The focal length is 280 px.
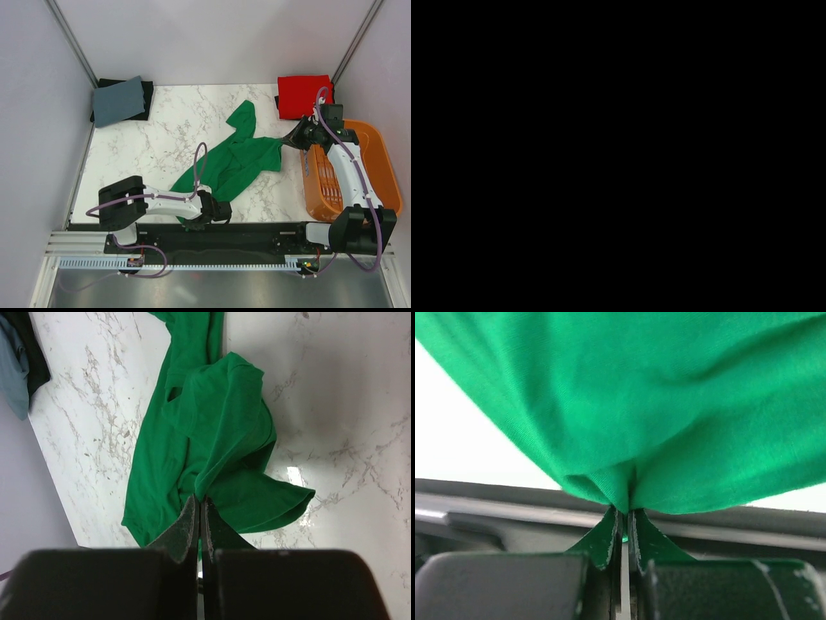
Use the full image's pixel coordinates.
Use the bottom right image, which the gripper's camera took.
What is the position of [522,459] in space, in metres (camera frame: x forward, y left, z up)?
(0.155, 0.055, 0.004)

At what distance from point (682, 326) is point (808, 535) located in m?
0.107

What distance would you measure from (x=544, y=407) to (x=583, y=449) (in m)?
0.025

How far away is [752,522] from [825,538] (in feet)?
0.103

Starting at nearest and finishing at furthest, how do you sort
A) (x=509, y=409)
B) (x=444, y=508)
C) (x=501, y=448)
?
(x=509, y=409)
(x=501, y=448)
(x=444, y=508)

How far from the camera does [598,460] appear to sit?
0.406 feet

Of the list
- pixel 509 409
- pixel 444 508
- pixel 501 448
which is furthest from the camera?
pixel 444 508

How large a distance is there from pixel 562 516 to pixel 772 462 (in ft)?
0.389

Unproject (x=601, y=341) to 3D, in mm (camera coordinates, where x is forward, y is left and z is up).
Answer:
(103, 7, 46)

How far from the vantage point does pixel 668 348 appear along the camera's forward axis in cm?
9.7

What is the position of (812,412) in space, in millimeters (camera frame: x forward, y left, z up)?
(93, -67, 19)

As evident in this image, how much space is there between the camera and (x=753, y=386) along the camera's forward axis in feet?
0.313

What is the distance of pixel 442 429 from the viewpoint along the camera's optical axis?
0.163 meters

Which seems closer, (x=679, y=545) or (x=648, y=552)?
(x=648, y=552)

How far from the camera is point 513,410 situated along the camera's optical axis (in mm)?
131

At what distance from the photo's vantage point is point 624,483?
0.127 metres

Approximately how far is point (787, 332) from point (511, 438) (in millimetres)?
123

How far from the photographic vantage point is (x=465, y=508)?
0.660ft

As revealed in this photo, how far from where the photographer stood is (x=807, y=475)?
104 mm

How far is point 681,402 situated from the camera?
0.345 ft

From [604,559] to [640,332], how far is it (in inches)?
3.02

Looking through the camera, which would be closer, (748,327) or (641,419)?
(748,327)

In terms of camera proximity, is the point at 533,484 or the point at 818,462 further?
the point at 533,484
